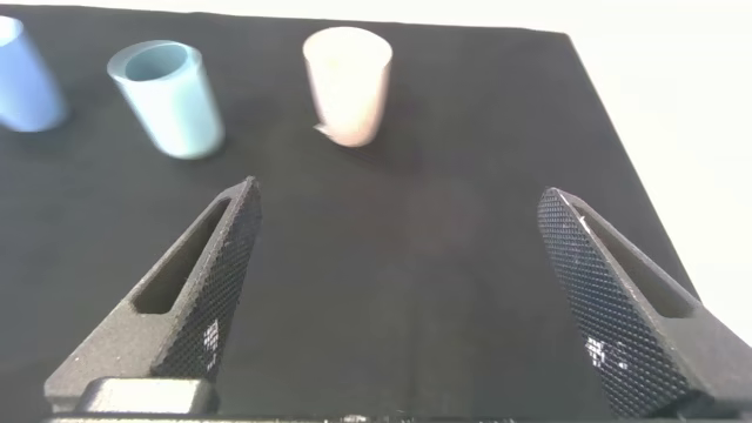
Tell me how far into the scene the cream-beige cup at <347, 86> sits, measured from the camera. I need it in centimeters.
36.2 cm
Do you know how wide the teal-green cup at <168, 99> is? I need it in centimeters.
7.8 cm
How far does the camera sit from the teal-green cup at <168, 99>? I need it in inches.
13.8 in
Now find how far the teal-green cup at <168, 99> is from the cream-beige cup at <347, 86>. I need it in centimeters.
16.5 cm
